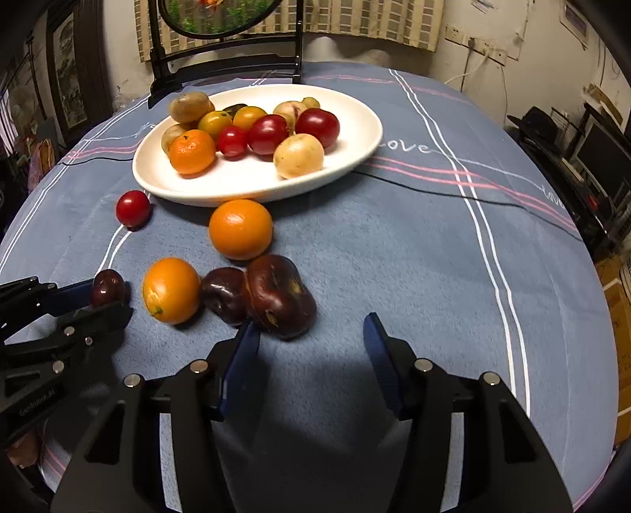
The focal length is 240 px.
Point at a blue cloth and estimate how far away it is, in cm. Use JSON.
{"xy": [413, 244], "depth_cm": 15.9}
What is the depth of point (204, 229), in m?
0.164
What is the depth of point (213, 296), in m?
0.113
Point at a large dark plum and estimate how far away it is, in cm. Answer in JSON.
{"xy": [277, 296], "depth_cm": 10.2}
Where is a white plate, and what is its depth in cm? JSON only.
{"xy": [355, 118], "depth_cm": 23.7}
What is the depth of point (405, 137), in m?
0.246
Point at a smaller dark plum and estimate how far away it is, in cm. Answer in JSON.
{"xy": [225, 293], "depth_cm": 11.3}
